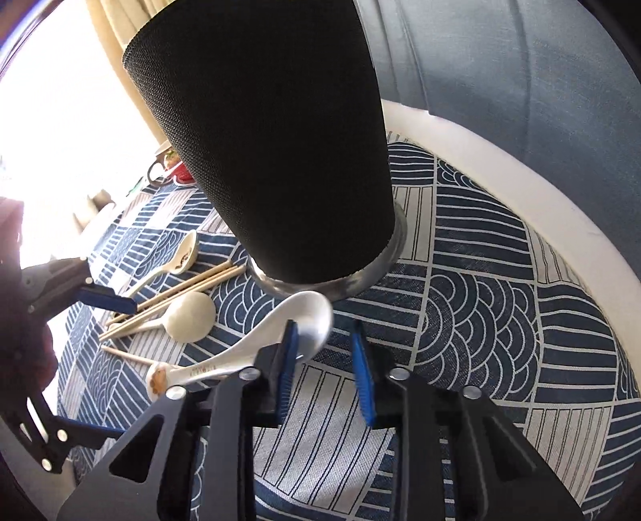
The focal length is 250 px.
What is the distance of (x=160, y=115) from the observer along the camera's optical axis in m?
0.067

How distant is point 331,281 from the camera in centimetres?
14.1

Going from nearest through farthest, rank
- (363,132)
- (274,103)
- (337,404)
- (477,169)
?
(274,103)
(363,132)
(337,404)
(477,169)

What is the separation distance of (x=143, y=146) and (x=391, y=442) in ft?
8.179

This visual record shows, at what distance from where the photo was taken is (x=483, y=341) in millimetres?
103

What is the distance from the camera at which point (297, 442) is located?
0.332 ft

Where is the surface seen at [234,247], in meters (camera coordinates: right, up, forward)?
(-0.071, 0.016, 0.198)

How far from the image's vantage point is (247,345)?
123 millimetres

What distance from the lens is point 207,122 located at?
66 millimetres

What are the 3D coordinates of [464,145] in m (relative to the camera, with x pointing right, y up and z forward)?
(0.151, 0.127, 0.203)

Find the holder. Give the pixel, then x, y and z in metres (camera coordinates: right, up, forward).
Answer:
(273, 160), at (-0.016, 0.037, 0.080)

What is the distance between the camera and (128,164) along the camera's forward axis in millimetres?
1683

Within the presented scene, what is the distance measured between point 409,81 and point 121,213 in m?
0.551

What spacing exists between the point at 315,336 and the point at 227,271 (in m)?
0.101

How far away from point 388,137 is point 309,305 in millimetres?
215

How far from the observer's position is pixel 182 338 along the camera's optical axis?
0.493 ft

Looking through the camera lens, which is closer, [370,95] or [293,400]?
[370,95]

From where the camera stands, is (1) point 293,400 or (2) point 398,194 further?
(2) point 398,194
